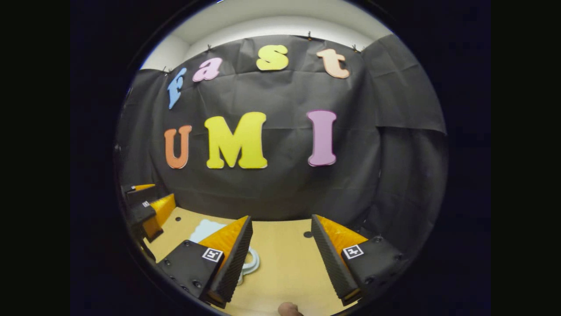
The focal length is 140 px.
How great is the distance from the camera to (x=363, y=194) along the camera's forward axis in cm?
81.1

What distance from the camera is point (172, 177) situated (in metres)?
0.814

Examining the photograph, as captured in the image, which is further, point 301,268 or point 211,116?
point 211,116

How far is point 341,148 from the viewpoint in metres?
0.734

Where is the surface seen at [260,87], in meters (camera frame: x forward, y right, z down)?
(0.666, -0.090, -0.526)

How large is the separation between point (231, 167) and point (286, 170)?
0.296 meters

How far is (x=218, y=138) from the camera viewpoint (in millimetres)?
724

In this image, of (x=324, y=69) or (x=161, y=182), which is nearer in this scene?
(x=324, y=69)

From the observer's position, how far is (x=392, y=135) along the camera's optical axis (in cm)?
68.3

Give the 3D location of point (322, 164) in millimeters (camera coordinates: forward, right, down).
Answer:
(728, 235, -44)

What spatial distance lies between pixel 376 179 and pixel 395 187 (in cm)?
16.2

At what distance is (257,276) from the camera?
418 mm

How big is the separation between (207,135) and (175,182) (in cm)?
44.9

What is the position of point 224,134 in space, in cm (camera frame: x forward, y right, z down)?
(71.9, -28.6, -22.7)

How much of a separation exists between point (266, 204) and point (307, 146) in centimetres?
42.0

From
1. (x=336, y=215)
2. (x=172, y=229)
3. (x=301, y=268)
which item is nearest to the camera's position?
(x=301, y=268)

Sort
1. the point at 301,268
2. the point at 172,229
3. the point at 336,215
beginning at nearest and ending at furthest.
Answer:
the point at 301,268 < the point at 172,229 < the point at 336,215

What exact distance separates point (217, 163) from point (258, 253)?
57.1 centimetres

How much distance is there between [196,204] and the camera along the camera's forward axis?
0.834 metres

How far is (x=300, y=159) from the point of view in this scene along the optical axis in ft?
2.351

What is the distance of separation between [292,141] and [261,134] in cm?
16.0

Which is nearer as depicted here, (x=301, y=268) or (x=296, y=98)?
(x=301, y=268)

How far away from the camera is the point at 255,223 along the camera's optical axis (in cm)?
81.4
